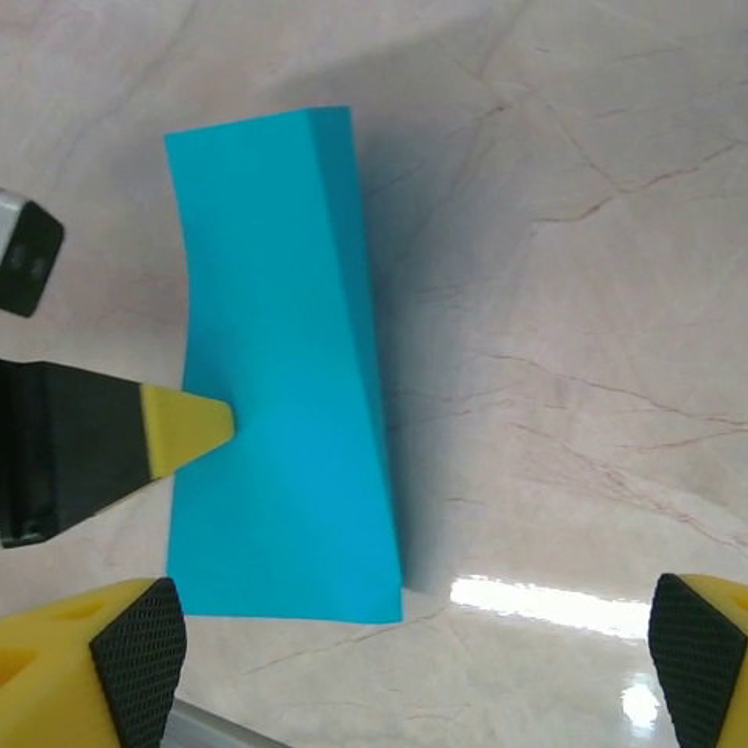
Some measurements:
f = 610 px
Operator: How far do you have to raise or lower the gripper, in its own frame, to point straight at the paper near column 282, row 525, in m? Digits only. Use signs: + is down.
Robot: 0.091
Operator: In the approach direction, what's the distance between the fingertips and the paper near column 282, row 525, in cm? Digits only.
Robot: 12.8
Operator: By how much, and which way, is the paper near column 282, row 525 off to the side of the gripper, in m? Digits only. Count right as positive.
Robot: -0.052
